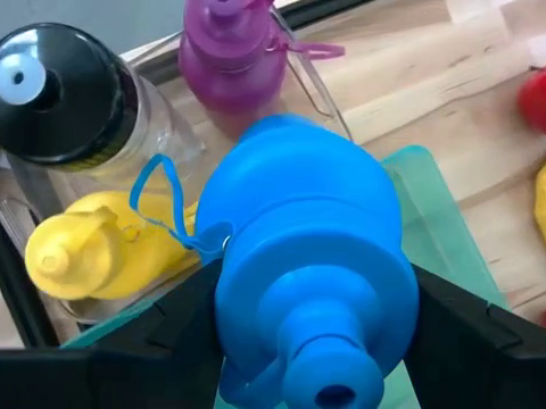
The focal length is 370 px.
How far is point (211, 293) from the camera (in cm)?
8.1
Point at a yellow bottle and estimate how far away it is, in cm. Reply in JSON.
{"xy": [98, 245], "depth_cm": 19.6}
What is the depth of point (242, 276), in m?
0.078
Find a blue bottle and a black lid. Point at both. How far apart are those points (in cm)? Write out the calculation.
Blue bottle: at (308, 267), depth ~ 7.7 cm
Black lid: at (55, 97), depth ~ 15.7 cm
Gap across the image ~ 11.9 cm
Depth gap = 15.7 - 7.7 = 8.0 cm
Total distance = sqrt(gap across the image**2 + depth gap**2) = sqrt(11.9**2 + 8.0**2) = 14.3 cm
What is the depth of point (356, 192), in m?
0.110
